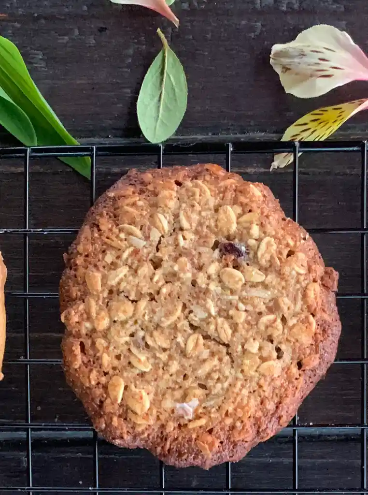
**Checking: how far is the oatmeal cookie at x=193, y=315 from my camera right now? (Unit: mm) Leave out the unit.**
264

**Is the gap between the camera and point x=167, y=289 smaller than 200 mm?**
no

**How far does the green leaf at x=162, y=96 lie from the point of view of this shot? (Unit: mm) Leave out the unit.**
301

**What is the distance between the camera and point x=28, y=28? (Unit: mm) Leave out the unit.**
308

